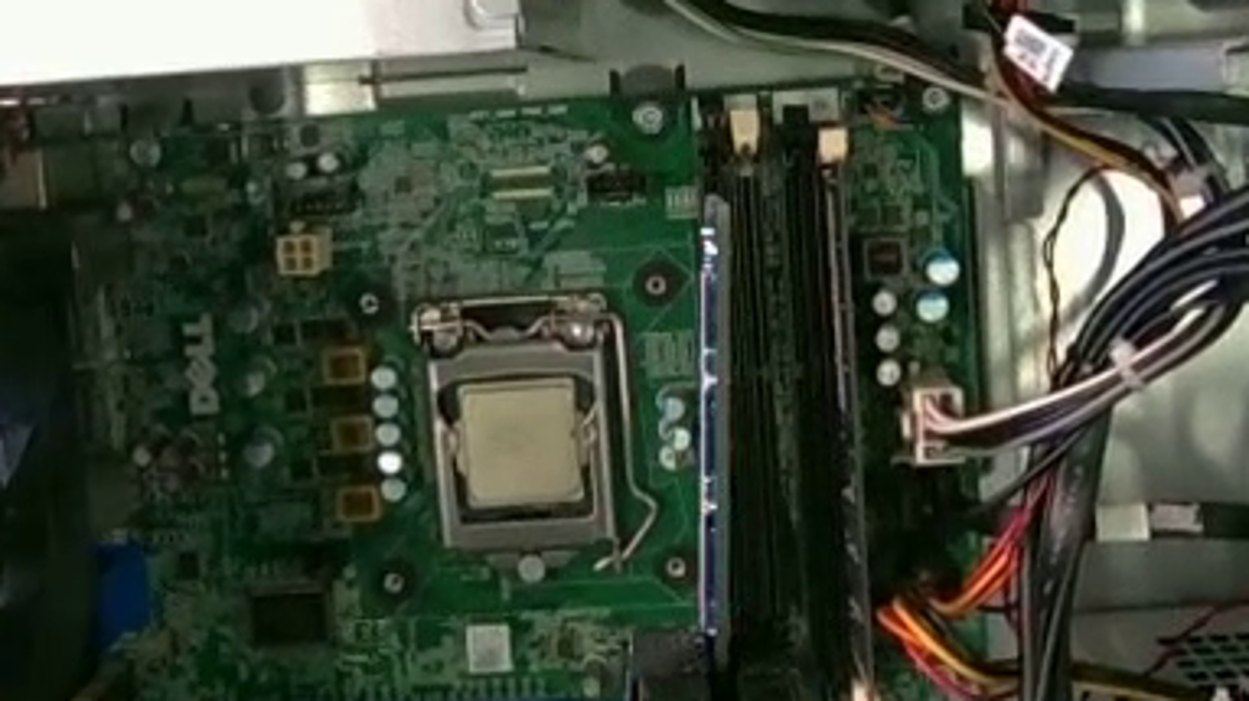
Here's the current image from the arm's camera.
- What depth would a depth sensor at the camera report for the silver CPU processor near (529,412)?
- about 33.1 centimetres
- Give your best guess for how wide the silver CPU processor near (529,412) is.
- about 4.9 centimetres
